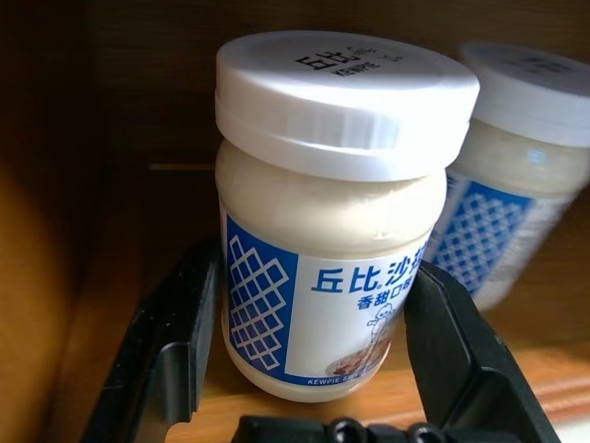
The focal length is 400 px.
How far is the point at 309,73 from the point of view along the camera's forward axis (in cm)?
6.8

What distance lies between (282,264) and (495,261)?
0.09 metres

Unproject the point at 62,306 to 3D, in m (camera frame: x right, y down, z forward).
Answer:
(-0.075, 0.028, 0.125)

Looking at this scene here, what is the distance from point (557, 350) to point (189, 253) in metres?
0.15

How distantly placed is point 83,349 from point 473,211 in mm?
134

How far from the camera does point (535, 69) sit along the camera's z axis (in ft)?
0.39

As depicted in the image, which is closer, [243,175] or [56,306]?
[243,175]

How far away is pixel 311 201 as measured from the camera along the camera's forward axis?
0.07 m

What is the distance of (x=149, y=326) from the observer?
0.234 feet

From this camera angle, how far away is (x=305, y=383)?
0.10m

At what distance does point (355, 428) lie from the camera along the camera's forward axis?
0.06m

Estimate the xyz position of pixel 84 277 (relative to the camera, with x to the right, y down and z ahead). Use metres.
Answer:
(-0.081, 0.022, 0.149)

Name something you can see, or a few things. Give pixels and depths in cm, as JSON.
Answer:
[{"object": "white bottle", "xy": [331, 216], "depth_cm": 7.2}]

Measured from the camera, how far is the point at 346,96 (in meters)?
0.06

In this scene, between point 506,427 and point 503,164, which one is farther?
point 503,164

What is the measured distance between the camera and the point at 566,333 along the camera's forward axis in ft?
0.52

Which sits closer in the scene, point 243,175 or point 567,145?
point 243,175

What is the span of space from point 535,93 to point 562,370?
104mm
